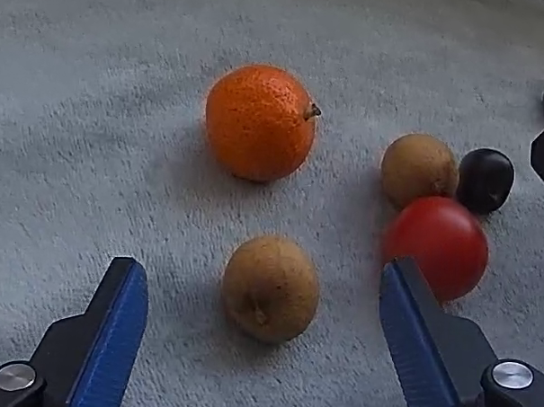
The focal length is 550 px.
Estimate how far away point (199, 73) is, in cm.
20.7
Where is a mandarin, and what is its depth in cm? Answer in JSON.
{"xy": [261, 121], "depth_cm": 16.1}
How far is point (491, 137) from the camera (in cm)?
22.5
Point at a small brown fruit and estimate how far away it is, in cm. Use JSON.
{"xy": [270, 287], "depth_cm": 13.1}
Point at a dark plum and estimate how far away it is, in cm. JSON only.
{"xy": [486, 180], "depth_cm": 18.7}
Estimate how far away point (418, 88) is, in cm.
23.5
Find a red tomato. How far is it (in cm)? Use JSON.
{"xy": [438, 247], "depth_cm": 15.2}
